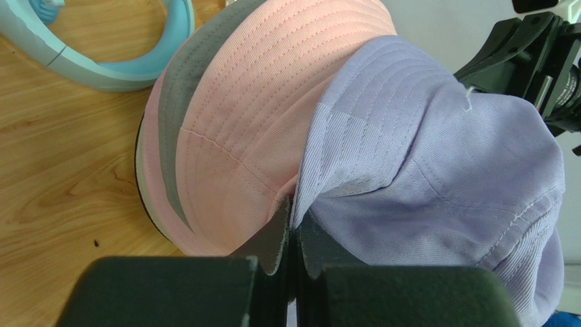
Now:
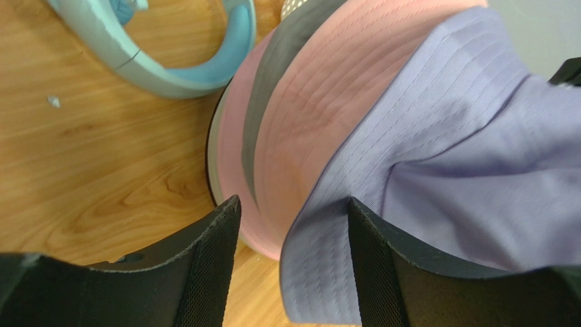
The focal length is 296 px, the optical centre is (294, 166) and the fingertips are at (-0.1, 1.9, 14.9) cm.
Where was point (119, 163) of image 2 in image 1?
[63, 156]
